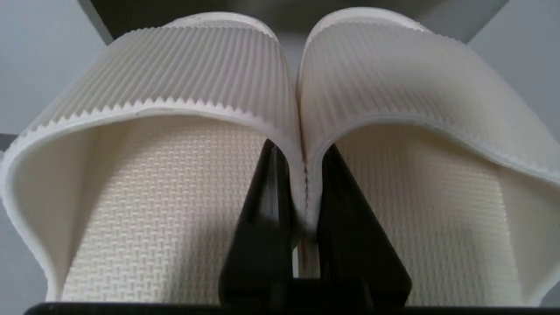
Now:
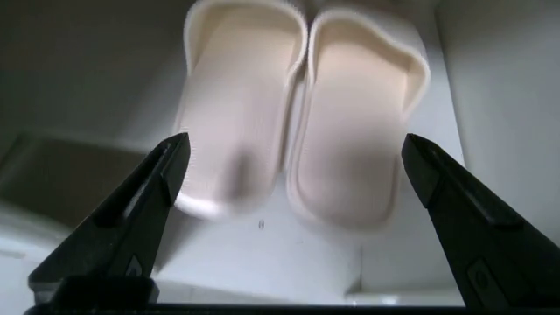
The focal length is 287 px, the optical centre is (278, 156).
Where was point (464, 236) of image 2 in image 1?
on the gripper
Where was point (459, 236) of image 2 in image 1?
on the gripper
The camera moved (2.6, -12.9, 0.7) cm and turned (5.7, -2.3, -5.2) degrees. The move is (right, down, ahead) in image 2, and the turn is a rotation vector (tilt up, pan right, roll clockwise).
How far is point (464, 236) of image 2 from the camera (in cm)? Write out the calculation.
Match in image 1: it moves with the camera, so can't triangulate
Depth by eye ≈ 8.9 cm
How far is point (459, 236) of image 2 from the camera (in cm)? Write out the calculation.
Match in image 1: it moves with the camera, so can't triangulate
Depth by eye ≈ 9.1 cm
